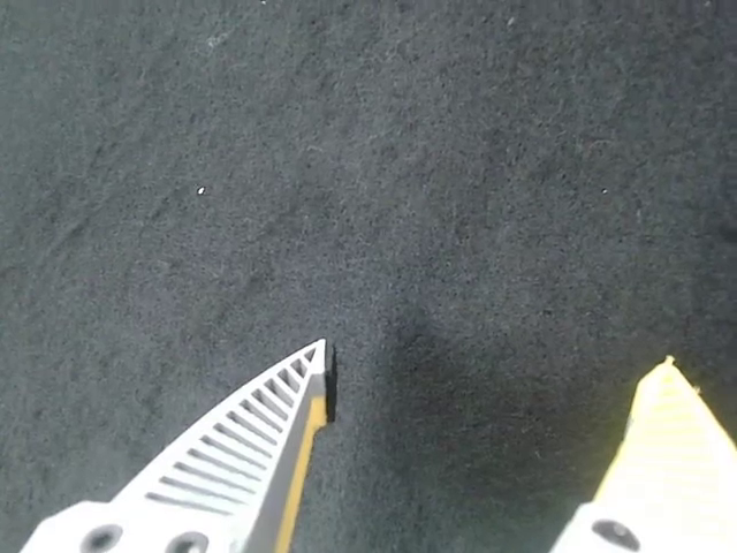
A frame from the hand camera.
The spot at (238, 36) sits 16.9 cm from the camera.
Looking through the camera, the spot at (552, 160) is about 13.9 cm away.
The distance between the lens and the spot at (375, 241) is 14.9 cm.
